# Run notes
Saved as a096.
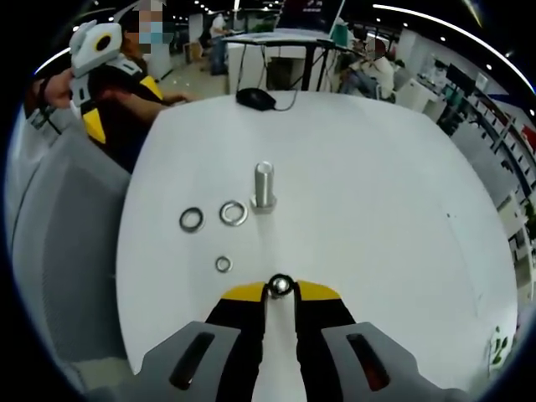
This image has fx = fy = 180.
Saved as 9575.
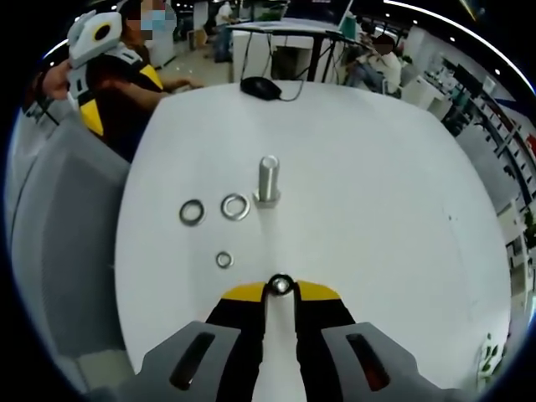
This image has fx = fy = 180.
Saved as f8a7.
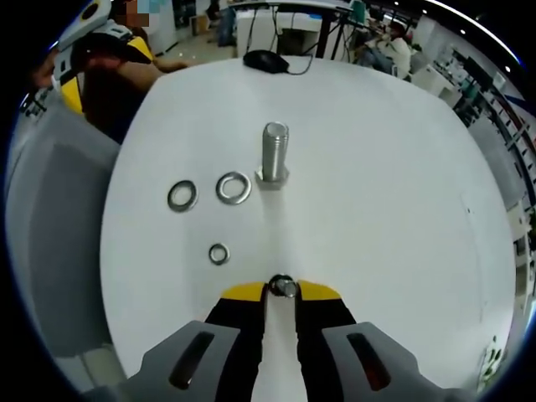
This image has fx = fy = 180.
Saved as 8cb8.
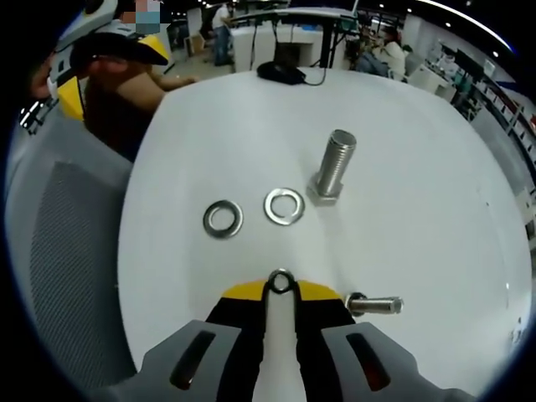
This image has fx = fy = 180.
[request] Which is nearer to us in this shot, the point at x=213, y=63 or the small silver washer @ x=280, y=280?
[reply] Closer: the small silver washer @ x=280, y=280
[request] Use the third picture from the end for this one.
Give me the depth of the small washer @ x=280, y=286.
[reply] Looks like 121 mm.
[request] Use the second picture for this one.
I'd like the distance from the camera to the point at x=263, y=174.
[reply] The camera is 171 mm from the point at x=263, y=174.
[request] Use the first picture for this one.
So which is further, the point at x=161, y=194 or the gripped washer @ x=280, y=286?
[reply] The point at x=161, y=194, I'd say.
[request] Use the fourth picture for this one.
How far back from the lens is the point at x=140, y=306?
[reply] Estimated at 106 mm.
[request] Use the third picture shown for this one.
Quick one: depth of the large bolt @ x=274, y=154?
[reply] Maybe 134 mm.
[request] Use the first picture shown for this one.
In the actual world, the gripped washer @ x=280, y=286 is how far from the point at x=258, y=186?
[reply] It comes to 107 mm.
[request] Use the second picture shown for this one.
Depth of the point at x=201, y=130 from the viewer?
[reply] 281 mm.
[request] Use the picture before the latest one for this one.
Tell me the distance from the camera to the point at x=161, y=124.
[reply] Maybe 213 mm.
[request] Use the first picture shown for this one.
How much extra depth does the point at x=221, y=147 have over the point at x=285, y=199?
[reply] 52 mm behind.
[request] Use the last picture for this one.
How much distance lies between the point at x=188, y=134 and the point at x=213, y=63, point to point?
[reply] About 3845 mm apart.
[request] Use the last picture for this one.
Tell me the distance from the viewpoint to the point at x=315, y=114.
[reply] I'd say 229 mm.
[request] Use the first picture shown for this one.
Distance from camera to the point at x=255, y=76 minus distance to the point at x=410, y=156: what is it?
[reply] The point at x=255, y=76 is farther by 1257 mm.
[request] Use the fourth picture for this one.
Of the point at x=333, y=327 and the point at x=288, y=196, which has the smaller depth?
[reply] It's the point at x=333, y=327.
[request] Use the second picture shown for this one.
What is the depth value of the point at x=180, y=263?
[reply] It's 173 mm away.
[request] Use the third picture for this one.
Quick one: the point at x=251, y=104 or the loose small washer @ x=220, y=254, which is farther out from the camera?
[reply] The point at x=251, y=104, it's more distant.
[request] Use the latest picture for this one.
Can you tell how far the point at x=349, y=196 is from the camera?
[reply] Around 160 mm.
